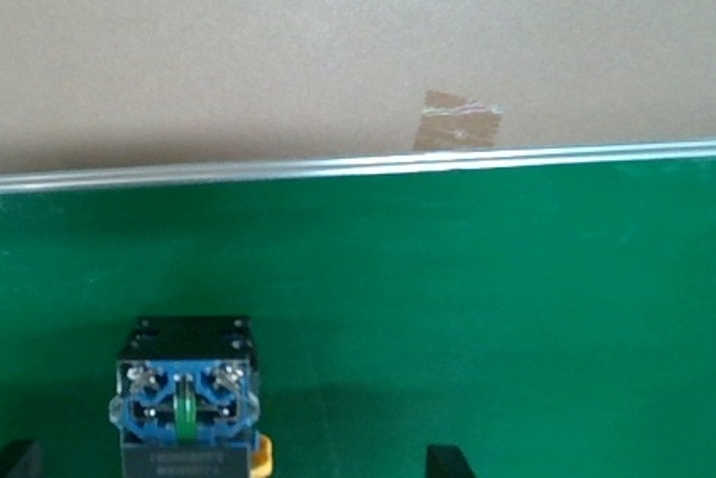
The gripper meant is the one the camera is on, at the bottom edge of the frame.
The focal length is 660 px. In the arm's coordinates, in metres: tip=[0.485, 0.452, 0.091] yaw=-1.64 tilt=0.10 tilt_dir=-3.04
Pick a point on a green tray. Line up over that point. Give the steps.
Green tray: pixel (600, 326)
Where the gripper would land: (240, 461)
Error right in the picture: about 0.102 m
Error up in the picture: about 0.024 m
Picture right, in the arm's axes = (cos(yaw), sin(yaw)) = (cos(-1.64), sin(-1.64)) = (-0.069, -0.998)
Picture up, in the arm's axes = (-sin(yaw), cos(yaw)) = (0.998, -0.069)
Move = error right * picture right + error up * picture up = 0.102 * (-0.069, -0.998) + 0.024 * (0.998, -0.069) = (0.017, -0.103) m
Goal = tip + move = (0.485, 0.452) + (0.017, -0.103) = (0.502, 0.349) m
Length of the move = sqrt(0.017^2 + (-0.103)^2) = 0.104 m
Lined up before moving (within 0.02 m)? 0.104 >= 0.02, so no
